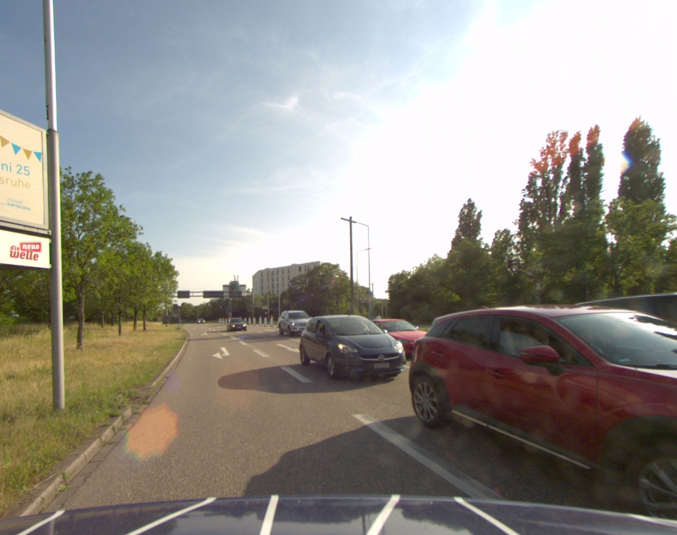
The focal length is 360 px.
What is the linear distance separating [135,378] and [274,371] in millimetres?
3847

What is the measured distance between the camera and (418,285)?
6385cm

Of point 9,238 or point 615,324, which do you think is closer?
point 615,324

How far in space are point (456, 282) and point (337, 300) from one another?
2908 cm

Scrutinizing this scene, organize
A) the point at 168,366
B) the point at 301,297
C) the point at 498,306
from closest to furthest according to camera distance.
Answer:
the point at 168,366
the point at 498,306
the point at 301,297

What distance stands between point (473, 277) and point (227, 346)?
35.5 metres

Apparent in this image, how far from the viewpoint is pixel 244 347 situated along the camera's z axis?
1757cm

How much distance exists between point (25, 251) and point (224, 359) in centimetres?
931

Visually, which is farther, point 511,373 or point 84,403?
point 84,403

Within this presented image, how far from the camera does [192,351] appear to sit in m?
16.2

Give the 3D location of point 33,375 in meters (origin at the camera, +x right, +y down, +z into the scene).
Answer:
(-8.95, 3.09, 8.77)

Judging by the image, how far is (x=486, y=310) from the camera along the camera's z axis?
4442 cm

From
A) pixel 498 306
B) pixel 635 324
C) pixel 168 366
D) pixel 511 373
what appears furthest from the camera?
pixel 498 306

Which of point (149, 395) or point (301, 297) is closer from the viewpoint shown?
point (149, 395)

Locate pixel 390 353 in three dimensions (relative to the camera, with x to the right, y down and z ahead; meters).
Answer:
(1.07, 1.88, 7.88)

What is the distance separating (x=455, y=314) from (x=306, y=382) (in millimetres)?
42418

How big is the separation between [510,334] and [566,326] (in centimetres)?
44

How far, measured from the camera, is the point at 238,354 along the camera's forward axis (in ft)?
48.3

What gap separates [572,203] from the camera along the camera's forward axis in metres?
61.8

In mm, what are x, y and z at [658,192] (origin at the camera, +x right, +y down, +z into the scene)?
(37459, -8298, 52385)

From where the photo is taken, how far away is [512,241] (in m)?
47.0

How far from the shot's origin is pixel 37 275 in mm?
4574

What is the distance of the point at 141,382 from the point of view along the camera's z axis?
766 centimetres
